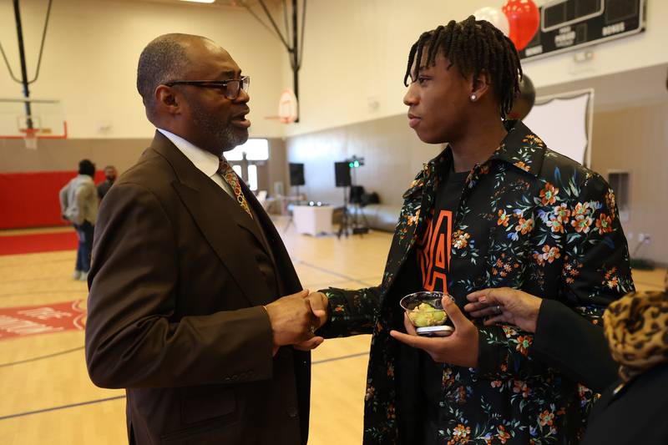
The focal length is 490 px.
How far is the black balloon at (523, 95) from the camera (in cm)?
360.5
